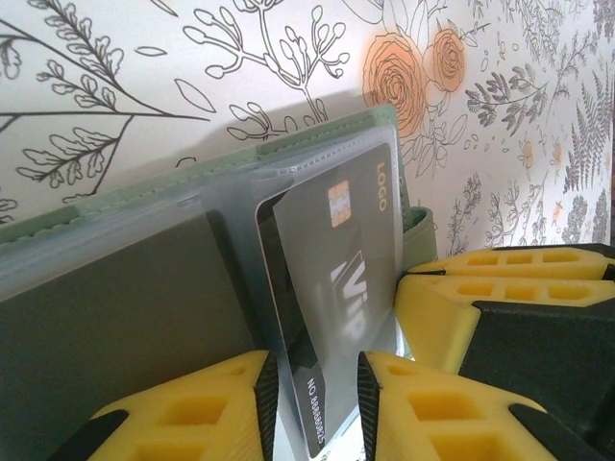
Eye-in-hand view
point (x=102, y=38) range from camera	3.0 inches
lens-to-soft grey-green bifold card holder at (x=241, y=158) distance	3.9 inches
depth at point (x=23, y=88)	2.7 inches
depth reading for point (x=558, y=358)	3.6 inches
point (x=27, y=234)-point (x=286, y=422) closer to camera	point (x=27, y=234)
